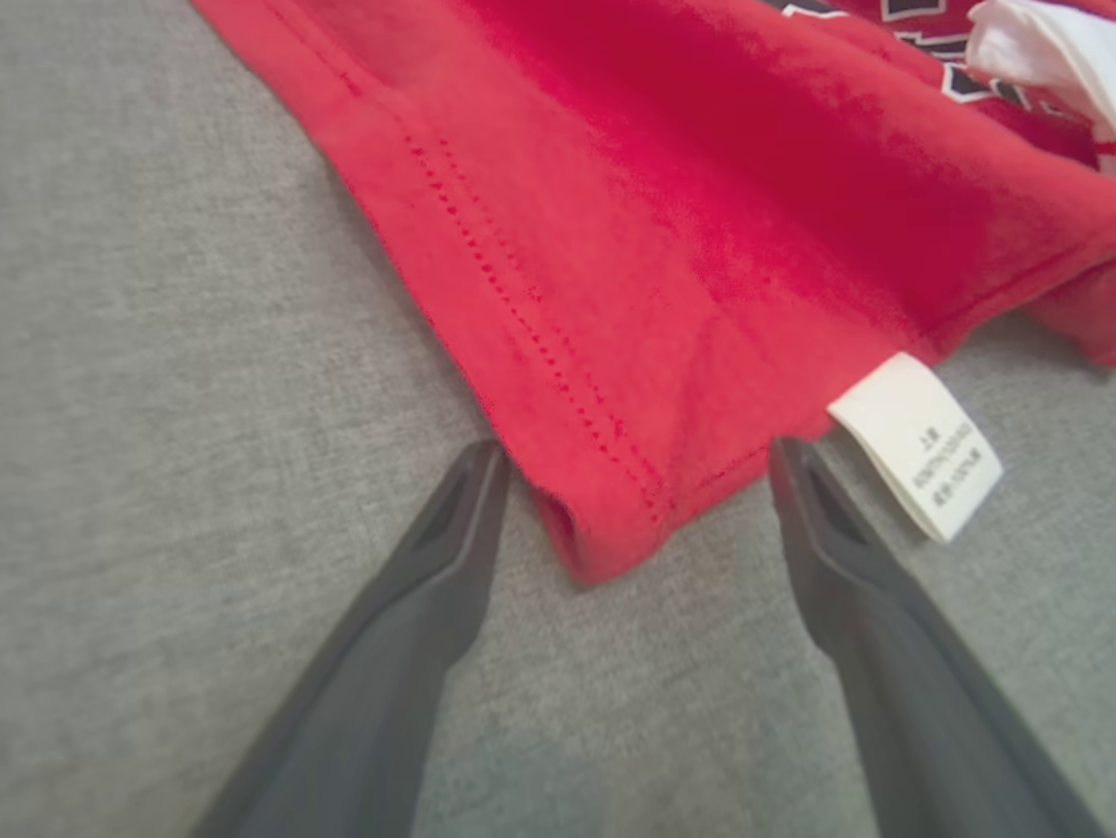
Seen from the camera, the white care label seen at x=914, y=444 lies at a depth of 11.9 cm.
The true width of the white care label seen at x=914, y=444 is 3.0 cm.
